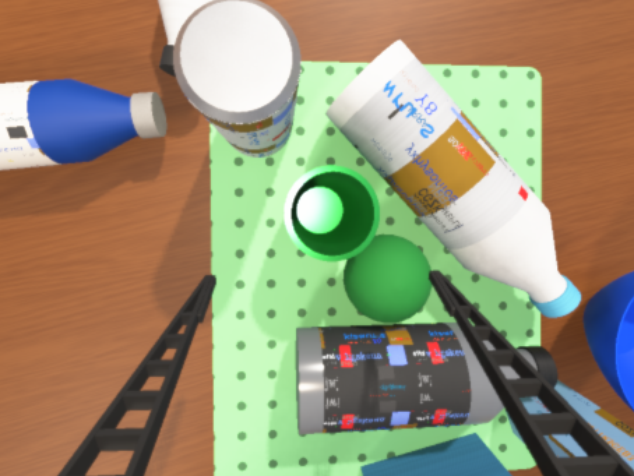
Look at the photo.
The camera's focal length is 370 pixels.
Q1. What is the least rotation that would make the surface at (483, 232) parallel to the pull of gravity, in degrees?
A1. 58

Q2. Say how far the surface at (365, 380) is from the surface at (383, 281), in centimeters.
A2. 6.2

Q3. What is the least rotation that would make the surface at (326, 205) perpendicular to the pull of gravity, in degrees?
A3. 0

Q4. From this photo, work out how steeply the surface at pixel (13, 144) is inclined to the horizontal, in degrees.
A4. 37

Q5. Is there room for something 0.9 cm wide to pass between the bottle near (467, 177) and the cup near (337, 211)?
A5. Yep

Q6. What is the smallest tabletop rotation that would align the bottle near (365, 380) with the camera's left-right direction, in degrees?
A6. 0

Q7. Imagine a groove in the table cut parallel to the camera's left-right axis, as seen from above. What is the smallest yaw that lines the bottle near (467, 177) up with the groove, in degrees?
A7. 47

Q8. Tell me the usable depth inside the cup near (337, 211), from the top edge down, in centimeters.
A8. 7.1

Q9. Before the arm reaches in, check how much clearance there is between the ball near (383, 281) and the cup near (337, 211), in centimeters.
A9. 0.8

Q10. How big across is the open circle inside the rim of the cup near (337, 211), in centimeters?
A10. 4.9

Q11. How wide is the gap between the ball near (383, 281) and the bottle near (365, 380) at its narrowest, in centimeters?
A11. 0.4

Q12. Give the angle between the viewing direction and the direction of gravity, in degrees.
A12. 8

